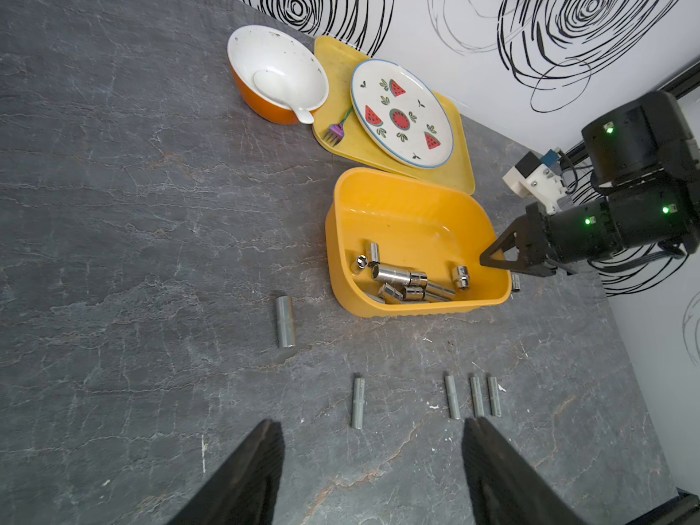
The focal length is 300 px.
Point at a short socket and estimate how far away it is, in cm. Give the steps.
Pixel: (390, 274)
Edges: (372, 270), (410, 280)
Size in the image = √((410 − 372)² + (280 − 270)²) = 39 px
Actual size ≈ 5.1 cm
Distance = focal length × actual size ÷ size in the image = 300 × 5.1 ÷ 39 = 39.2 cm
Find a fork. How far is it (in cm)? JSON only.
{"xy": [335, 132], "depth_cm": 42.7}
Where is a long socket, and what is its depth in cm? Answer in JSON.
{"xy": [358, 379], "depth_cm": 31.5}
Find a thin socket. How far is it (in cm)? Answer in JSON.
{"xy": [284, 302], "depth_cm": 30.0}
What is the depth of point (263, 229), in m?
0.330
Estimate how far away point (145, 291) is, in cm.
25.8
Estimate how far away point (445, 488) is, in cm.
32.7
